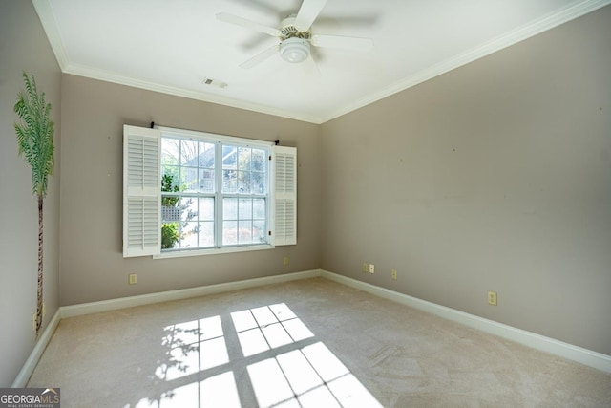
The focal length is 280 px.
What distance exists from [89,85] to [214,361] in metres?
3.21

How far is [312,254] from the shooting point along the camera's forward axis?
4719mm

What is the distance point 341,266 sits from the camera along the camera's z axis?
14.4ft

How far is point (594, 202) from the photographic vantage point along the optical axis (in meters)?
2.07

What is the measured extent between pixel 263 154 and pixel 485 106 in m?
2.97

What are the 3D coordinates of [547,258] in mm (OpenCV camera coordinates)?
(2011, 452, 2293)

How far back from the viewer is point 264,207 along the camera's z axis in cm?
441

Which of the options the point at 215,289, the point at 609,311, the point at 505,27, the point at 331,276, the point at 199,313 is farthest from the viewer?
the point at 331,276

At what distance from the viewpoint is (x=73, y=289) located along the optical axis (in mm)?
3010

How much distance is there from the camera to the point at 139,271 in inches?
132

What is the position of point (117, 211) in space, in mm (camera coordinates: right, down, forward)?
(-2193, 89, 3227)

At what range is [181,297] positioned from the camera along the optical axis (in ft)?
11.7

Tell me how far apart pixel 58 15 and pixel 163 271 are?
2691 mm

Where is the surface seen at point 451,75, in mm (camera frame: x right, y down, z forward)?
(1547, -1369, 2932)

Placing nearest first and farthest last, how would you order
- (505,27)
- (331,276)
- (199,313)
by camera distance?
(505,27) < (199,313) < (331,276)

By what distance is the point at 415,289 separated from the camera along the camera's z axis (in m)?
3.27

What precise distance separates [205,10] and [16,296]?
2.39 metres

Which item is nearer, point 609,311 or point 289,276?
point 609,311

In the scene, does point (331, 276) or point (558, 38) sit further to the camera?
point (331, 276)

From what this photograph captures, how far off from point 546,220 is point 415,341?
1507 millimetres

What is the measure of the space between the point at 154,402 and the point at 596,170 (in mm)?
3459

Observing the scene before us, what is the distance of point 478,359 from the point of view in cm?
216

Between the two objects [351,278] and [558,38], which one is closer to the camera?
[558,38]
